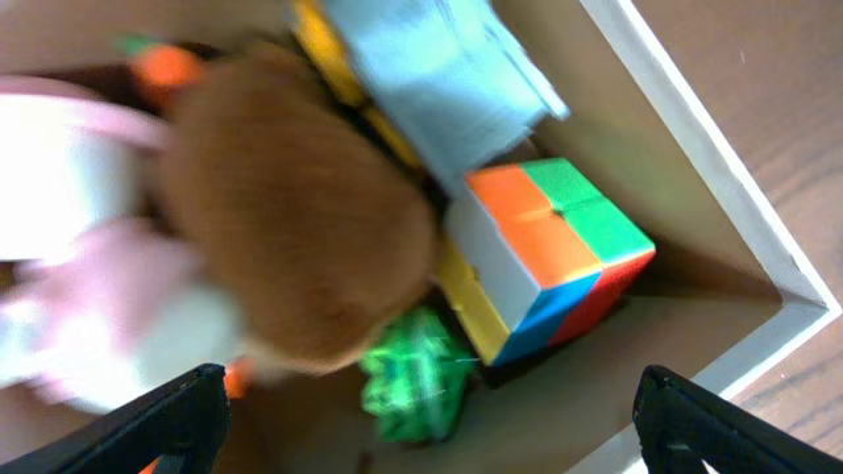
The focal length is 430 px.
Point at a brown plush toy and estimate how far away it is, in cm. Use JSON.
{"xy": [306, 219], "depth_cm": 11.3}
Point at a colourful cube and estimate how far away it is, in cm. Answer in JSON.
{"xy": [545, 257], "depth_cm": 13.1}
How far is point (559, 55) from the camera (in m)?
0.129
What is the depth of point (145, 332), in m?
0.112
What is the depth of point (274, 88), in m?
0.119
